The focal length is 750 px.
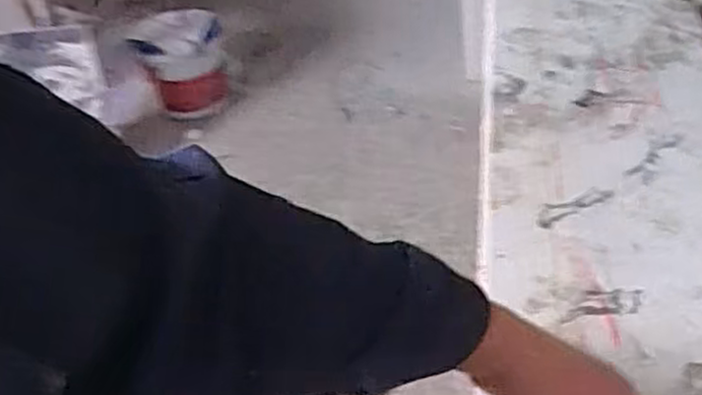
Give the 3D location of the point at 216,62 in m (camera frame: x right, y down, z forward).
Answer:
(-0.442, -0.452, 2.565)

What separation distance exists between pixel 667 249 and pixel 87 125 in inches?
20.39

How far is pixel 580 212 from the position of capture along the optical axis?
28.19 inches

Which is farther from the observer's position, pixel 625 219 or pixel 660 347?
pixel 625 219

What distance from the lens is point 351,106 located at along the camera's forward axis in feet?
8.61

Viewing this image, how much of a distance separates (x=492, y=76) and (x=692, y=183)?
0.960ft

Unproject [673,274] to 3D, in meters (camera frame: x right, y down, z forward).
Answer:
(0.284, 0.068, 0.634)

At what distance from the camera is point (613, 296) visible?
2.056ft

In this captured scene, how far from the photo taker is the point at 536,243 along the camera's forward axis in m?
0.69

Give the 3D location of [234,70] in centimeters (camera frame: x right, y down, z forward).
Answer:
(-39.7, -44.4, 266.7)

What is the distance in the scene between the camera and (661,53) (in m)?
0.89

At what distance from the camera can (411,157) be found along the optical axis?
2392 mm

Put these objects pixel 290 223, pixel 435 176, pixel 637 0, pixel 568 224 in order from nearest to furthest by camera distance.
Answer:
pixel 290 223, pixel 568 224, pixel 637 0, pixel 435 176

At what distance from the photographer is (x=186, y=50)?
255.8 cm

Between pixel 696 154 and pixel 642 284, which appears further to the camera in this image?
pixel 696 154

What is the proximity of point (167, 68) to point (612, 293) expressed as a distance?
2.16 m

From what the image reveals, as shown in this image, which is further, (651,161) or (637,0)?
(637,0)

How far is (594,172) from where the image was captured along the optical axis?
750 mm

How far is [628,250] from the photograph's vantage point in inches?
26.14

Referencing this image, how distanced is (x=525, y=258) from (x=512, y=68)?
0.33 meters

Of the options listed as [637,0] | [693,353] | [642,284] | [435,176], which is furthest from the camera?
[435,176]

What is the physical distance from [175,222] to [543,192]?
47.1 centimetres

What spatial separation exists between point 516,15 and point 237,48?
6.246 ft
